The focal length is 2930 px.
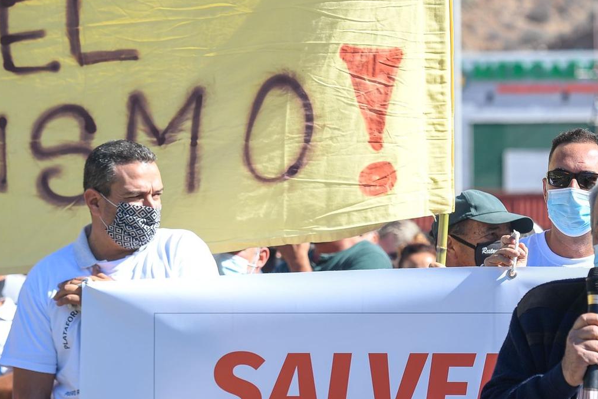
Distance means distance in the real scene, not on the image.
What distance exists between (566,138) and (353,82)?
2.58 feet

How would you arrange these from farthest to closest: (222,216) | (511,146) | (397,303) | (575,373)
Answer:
(511,146) → (222,216) → (397,303) → (575,373)

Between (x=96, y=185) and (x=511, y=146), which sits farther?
(x=511, y=146)

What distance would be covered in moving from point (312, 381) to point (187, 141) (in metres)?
1.76

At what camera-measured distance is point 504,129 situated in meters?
79.3

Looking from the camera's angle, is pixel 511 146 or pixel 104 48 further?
pixel 511 146

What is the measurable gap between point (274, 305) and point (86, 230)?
68cm

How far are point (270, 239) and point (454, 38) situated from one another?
3.03ft

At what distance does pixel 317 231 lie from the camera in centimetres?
930

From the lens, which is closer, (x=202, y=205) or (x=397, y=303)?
(x=397, y=303)

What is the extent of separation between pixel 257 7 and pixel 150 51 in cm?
42

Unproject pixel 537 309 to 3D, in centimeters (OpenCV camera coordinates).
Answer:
(53, 24, 647)

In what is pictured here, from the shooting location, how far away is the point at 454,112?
31.2 feet

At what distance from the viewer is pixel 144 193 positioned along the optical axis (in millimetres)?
8142

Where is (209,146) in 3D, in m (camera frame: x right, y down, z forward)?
(-0.30, -0.17, 9.66)

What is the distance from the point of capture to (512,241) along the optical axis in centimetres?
796

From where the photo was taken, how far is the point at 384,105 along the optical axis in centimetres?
933

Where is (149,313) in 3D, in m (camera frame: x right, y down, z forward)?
(-0.41, 0.32, 8.16)

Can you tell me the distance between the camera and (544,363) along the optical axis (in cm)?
640

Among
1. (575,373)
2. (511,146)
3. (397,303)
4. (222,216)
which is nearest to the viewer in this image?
(575,373)

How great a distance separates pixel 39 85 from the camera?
1000 cm

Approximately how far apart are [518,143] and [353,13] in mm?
69266

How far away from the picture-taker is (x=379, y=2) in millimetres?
9426
